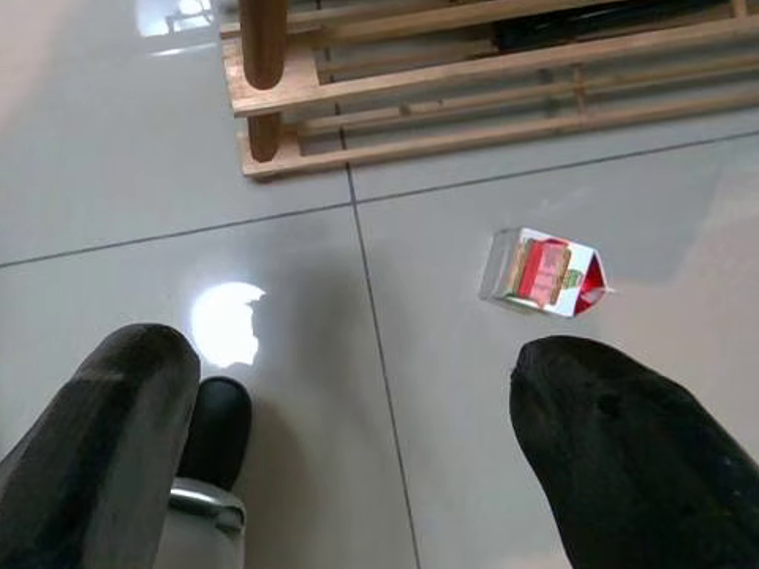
Can you estimate how wide the small red-and-white carton actually is? Tell me briefly.

69 millimeters wide.

How long is the small red-and-white carton in reality? Tell me briefly.

About 112 millimeters.

How far away from the viewer does the wooden rack sit? Tell me briefly.

Estimated at 375 millimeters.

